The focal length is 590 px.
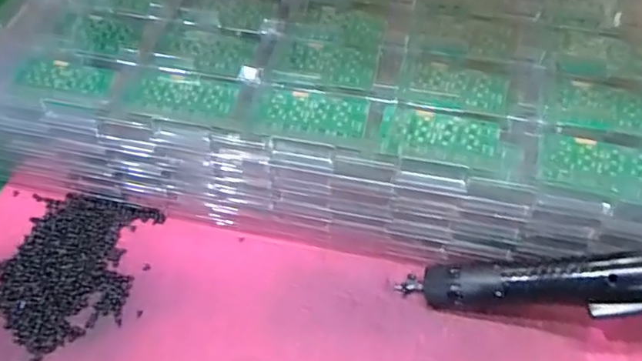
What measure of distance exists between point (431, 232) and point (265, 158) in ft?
0.499

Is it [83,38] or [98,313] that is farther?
[83,38]

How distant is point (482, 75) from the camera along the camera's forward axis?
53.0cm

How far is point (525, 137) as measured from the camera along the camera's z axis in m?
0.495

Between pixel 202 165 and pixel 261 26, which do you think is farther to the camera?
pixel 261 26

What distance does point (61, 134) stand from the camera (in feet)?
1.649

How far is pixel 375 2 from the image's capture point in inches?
23.50

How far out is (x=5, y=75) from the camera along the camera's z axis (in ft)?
1.769

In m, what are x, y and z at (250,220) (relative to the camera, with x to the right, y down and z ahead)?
(-0.065, 0.036, 0.533)

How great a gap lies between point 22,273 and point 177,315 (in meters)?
0.146

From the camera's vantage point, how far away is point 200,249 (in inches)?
21.15

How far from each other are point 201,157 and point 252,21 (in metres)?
0.175

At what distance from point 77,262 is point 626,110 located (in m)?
0.491

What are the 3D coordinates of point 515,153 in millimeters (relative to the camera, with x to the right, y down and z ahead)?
(159, -23, 493)

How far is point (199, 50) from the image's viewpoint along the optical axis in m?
0.555

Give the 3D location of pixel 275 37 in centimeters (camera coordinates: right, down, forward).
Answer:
(-4.4, -13.8, 55.9)

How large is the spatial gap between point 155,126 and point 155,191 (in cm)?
8.3

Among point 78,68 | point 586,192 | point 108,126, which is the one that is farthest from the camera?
point 78,68

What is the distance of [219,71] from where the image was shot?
541mm

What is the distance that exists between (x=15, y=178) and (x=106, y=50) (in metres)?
0.162

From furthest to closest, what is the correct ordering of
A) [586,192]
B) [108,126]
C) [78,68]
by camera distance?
[78,68]
[108,126]
[586,192]

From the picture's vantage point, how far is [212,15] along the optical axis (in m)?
0.590

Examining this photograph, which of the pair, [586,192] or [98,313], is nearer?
[586,192]
